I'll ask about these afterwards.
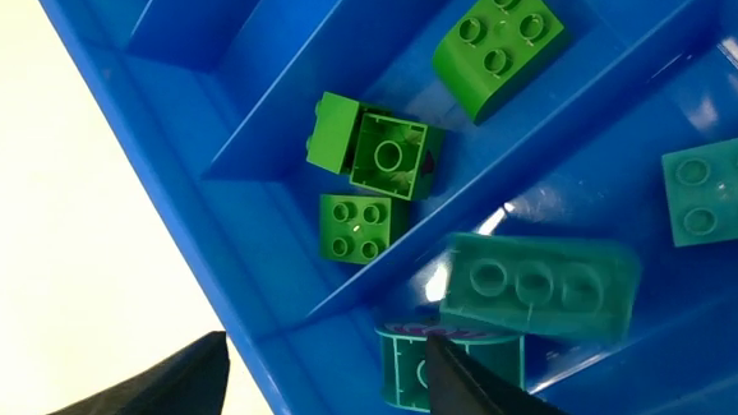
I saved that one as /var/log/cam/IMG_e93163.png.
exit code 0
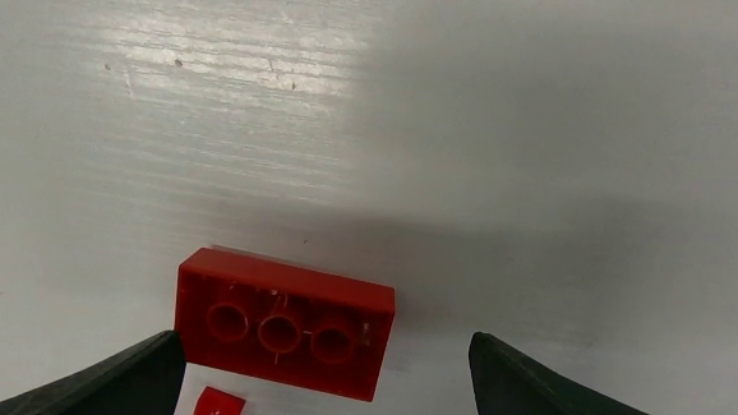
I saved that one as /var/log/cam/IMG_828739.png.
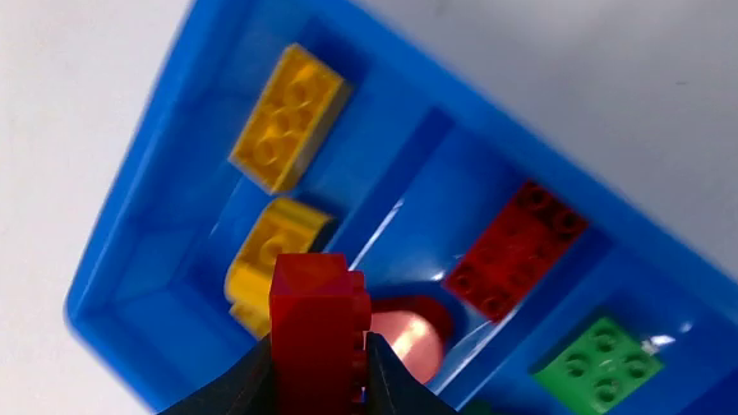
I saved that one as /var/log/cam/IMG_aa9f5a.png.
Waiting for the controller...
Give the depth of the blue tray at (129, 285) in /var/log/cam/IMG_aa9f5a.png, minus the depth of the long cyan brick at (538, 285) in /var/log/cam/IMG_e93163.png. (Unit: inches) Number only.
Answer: 3.5
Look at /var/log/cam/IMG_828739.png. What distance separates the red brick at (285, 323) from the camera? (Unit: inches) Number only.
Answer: 5.9
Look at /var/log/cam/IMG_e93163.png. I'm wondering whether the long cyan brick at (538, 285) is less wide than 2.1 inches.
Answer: Yes
